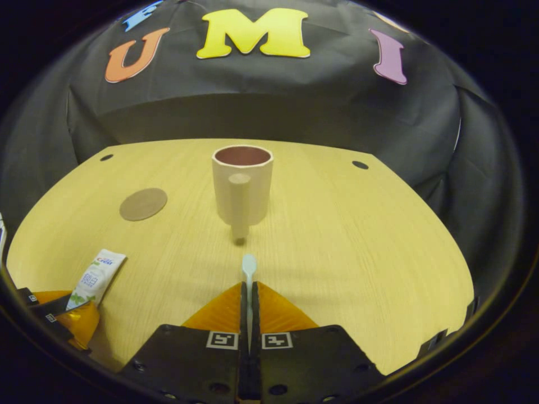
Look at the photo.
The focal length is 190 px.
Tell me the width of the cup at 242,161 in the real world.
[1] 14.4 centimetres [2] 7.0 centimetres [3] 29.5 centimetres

2

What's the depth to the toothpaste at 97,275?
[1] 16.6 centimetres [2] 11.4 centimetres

1

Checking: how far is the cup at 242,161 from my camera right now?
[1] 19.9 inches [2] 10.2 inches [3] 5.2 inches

2

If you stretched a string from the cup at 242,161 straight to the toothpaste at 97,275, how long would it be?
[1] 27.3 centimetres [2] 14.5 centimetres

1

